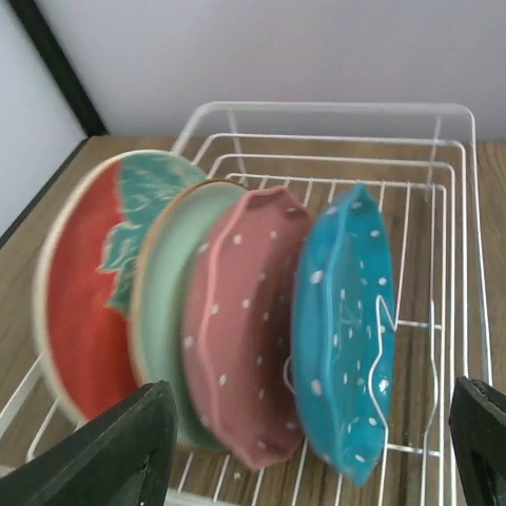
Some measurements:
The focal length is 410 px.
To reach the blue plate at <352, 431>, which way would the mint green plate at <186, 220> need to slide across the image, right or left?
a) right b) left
a) right
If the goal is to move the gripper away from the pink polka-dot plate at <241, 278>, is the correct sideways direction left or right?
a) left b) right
b) right
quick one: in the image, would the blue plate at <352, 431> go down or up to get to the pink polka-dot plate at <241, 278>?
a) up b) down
a) up
